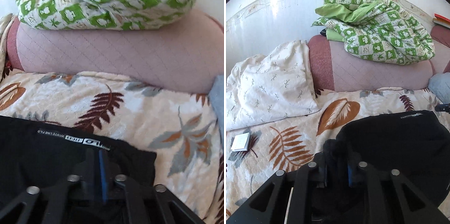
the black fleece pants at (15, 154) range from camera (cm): 17.4
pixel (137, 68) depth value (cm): 29.8
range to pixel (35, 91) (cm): 28.9
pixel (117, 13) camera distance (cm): 17.3
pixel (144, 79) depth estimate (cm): 31.6
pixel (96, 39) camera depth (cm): 25.9
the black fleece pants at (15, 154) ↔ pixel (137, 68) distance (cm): 32.1
